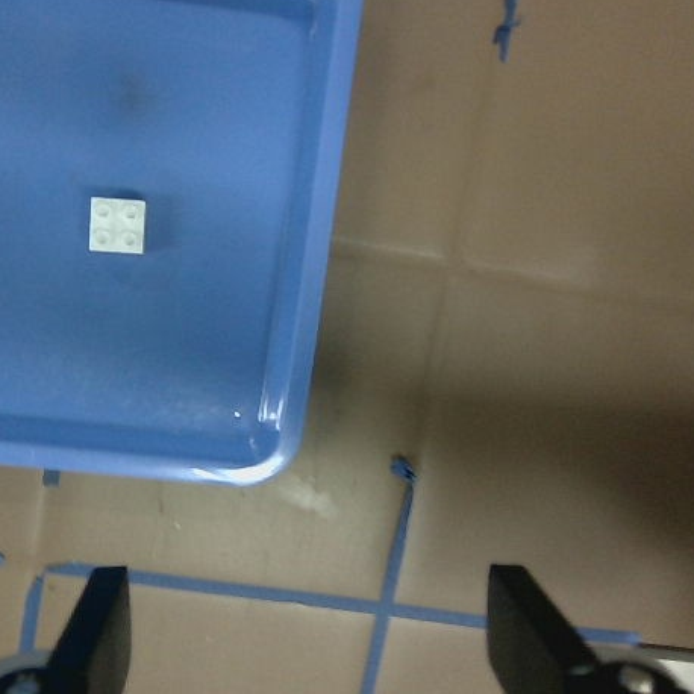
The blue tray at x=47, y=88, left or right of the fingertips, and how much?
14.3 centimeters left
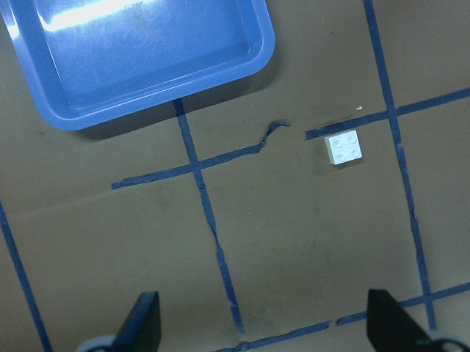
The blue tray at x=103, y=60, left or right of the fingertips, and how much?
16.3 centimeters left
